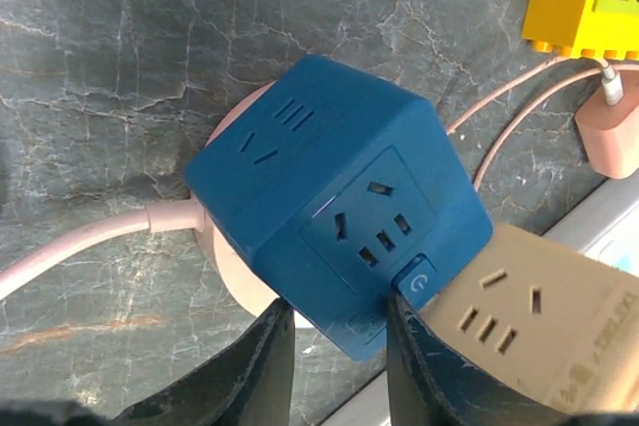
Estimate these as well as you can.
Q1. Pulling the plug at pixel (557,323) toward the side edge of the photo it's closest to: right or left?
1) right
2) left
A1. 1

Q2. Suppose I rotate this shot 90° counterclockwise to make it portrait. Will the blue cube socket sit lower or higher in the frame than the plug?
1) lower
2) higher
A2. 1

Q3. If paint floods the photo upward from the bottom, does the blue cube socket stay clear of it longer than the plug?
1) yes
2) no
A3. 1

